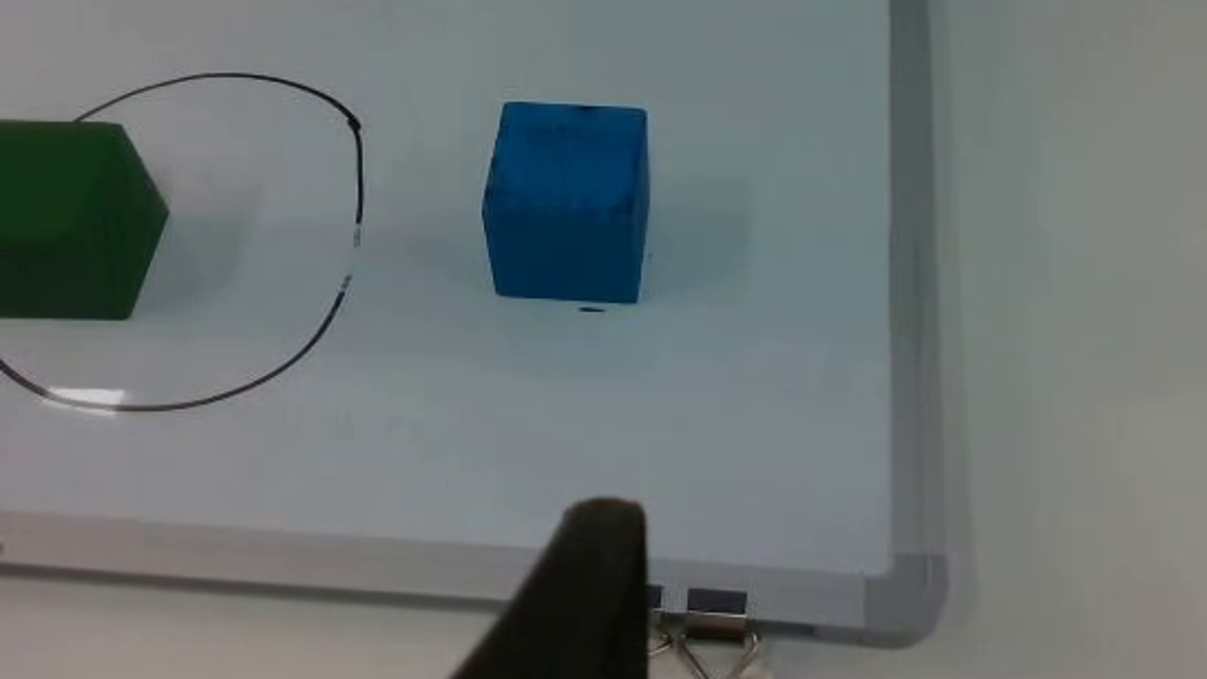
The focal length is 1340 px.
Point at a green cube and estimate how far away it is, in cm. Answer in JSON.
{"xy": [78, 222], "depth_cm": 43.3}
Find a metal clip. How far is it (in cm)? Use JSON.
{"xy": [712, 635], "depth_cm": 39.4}
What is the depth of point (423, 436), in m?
0.435
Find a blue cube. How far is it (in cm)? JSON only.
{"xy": [569, 204], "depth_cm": 43.1}
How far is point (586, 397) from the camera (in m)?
0.443
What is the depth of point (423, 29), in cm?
55.8
